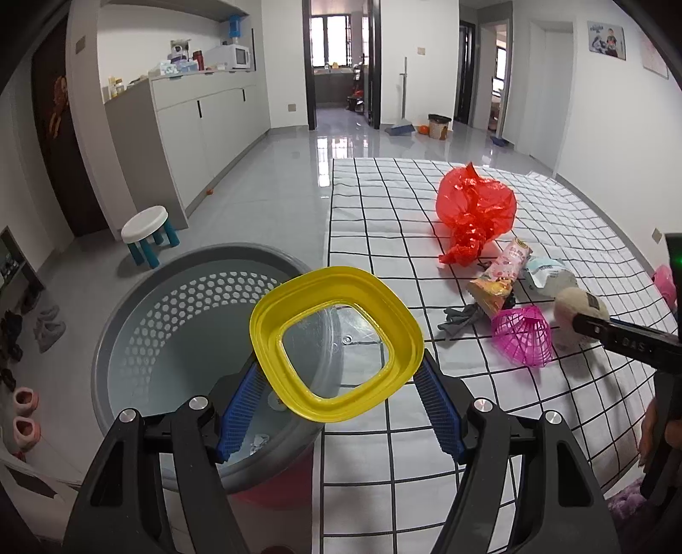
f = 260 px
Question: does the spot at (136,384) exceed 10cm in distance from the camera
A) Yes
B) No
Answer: A

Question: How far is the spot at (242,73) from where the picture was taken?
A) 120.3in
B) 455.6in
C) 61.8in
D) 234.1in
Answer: C

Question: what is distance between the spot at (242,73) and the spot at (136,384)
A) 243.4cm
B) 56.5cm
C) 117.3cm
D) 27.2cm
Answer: A

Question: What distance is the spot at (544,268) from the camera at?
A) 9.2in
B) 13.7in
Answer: A

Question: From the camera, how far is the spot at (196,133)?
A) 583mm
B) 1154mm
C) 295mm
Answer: B

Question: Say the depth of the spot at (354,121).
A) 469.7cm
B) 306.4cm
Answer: B

